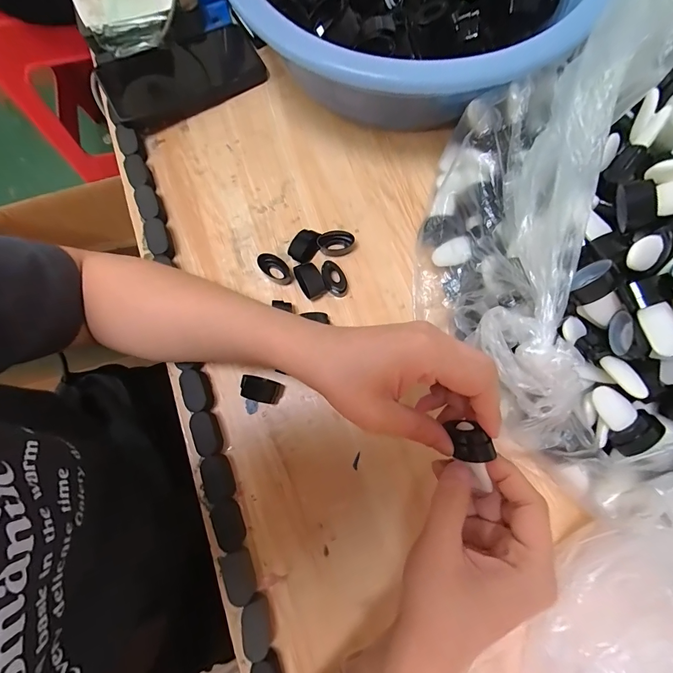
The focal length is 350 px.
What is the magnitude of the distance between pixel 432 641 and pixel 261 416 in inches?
7.68

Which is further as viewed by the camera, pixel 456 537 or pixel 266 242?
pixel 266 242

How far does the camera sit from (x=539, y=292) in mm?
223

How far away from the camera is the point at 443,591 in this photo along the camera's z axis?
0.184m

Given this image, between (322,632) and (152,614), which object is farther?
(152,614)

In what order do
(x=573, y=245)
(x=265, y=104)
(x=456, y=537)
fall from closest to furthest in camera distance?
(x=456, y=537)
(x=573, y=245)
(x=265, y=104)

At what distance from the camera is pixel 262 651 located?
0.864ft

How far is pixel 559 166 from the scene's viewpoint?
232 mm

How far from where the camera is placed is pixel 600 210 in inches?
10.78

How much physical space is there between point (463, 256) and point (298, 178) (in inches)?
7.26

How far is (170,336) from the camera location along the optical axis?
0.262 metres

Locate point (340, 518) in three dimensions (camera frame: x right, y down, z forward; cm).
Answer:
(0.4, 15.0, 29.3)

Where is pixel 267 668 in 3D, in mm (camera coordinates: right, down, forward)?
(-50, 244, 261)

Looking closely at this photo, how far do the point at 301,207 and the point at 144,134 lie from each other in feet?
0.624

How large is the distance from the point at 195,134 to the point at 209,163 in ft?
0.126

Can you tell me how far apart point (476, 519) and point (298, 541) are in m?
0.147

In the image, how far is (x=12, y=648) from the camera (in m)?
0.175

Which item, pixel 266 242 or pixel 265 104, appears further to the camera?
pixel 265 104

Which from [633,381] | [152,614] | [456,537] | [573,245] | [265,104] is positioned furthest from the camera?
[265,104]

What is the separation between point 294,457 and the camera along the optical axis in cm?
30.8

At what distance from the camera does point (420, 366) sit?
0.190m

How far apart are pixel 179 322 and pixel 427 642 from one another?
0.791 feet

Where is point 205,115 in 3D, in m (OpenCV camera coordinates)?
(-0.143, -0.240, 0.385)
